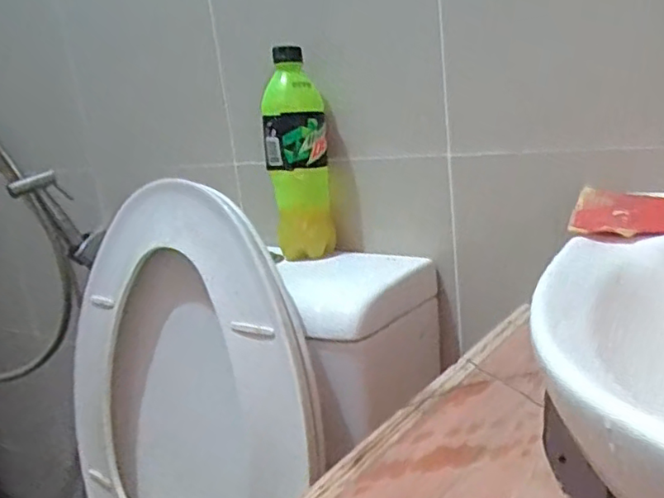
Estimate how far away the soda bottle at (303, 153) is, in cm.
62.2
